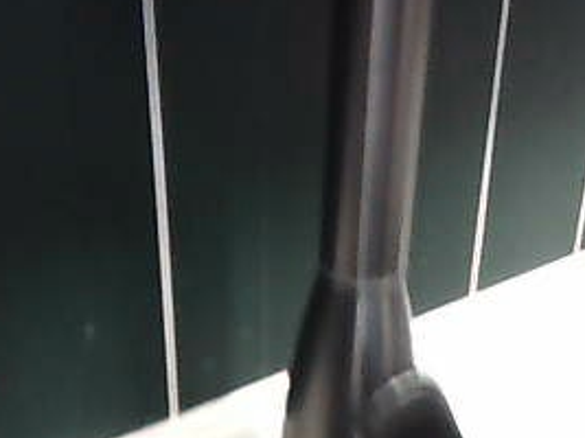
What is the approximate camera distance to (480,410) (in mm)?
460

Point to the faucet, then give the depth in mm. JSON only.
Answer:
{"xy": [364, 250], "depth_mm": 264}

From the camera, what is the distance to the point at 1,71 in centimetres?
28.0

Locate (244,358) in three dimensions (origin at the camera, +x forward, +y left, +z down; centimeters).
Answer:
(37.0, 1.8, 5.1)

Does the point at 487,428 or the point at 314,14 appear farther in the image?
the point at 487,428

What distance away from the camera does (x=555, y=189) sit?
17.98 inches

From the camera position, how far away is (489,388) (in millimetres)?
461

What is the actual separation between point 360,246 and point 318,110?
0.099 meters

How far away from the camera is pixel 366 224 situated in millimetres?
260

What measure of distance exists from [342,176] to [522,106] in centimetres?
18.6

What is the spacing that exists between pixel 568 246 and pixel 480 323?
0.074 m

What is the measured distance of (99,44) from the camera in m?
0.294

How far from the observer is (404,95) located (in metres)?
0.248

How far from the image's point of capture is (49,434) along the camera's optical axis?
1.076 feet

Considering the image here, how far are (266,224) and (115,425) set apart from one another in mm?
85

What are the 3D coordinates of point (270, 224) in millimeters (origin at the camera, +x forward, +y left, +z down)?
(355, 8, 2)

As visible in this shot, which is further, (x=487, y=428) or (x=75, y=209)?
(x=487, y=428)

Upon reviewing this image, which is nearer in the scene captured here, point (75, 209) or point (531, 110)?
point (75, 209)
